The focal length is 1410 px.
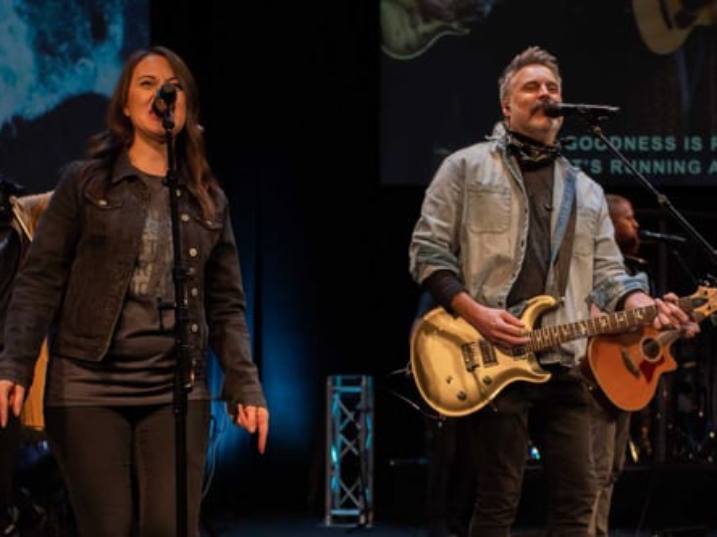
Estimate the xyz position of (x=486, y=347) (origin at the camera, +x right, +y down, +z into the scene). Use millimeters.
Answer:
(393, 243, 4295)

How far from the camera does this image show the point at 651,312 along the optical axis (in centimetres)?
430

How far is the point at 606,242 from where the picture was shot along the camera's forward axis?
449cm

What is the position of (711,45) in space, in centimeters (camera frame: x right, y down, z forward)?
(239, -151, 938)

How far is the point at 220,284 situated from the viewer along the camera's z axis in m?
3.74

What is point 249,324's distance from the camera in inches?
374

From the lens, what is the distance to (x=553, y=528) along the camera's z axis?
4112 mm

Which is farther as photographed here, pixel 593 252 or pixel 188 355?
pixel 593 252

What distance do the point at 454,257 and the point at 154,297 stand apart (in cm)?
116

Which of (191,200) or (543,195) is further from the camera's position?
(543,195)

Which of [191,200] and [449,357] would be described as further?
[449,357]

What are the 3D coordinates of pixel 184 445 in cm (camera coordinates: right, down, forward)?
(-42, 43, 343)

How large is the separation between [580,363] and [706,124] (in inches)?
206

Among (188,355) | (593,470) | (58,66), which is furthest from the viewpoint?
(58,66)

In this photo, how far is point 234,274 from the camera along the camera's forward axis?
3767 mm

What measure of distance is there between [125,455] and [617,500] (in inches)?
228

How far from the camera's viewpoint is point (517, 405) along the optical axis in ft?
13.9

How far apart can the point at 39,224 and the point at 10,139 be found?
461cm

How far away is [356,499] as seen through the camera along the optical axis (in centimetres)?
930

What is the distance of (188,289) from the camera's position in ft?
11.7

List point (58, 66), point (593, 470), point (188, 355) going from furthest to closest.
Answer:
point (58, 66), point (593, 470), point (188, 355)

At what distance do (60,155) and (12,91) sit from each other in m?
0.47

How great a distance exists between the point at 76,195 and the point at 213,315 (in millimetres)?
477
